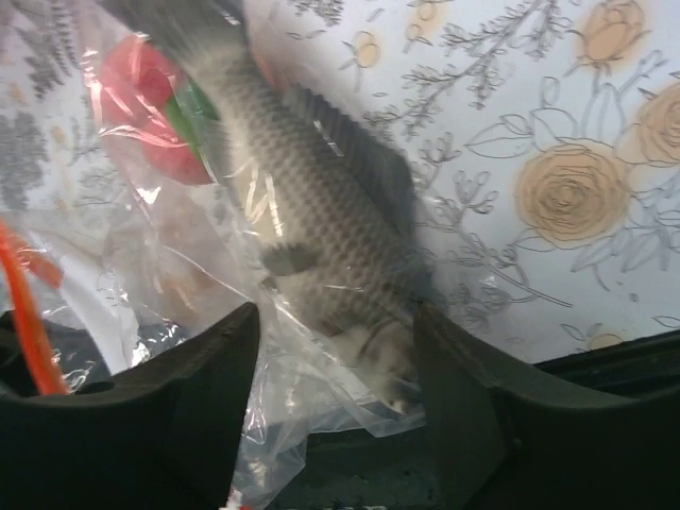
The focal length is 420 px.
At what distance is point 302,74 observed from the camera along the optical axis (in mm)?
202

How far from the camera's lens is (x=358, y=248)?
6.68 inches

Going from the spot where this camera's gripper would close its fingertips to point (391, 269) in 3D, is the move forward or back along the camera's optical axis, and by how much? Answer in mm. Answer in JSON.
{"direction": "forward", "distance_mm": 25}

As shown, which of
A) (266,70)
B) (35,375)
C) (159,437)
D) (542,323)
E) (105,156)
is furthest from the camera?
(105,156)

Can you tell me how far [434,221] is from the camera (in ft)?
0.628

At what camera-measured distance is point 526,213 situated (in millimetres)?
170

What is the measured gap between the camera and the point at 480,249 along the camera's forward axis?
0.184 m

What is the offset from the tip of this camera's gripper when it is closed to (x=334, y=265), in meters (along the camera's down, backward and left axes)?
(-0.017, -0.021, 0.001)

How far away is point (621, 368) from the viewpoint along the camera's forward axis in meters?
0.170

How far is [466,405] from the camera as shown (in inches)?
3.61

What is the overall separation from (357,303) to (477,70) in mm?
104

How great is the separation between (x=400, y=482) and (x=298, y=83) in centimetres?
23.2

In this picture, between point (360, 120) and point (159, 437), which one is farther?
point (360, 120)

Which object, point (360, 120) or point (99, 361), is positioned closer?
point (360, 120)

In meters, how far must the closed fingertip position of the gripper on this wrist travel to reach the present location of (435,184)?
0.077

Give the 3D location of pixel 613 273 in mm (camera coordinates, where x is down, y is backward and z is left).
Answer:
(5, -161, -107)

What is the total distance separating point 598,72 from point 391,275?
104 millimetres

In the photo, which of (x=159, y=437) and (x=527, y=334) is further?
(x=527, y=334)

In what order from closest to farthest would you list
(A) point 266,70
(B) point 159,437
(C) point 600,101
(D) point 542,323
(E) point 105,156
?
1. (B) point 159,437
2. (C) point 600,101
3. (D) point 542,323
4. (A) point 266,70
5. (E) point 105,156

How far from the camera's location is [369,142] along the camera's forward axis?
195 mm

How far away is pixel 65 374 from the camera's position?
0.828 ft

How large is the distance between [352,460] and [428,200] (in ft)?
0.571

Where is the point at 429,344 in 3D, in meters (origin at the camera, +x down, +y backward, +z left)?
(0.026, -0.130, -0.028)

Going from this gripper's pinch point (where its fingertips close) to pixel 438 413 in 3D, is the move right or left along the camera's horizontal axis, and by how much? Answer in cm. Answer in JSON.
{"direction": "right", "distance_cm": 3.0}

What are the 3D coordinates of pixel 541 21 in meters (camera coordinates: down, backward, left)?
(-0.086, -0.149, -0.073)
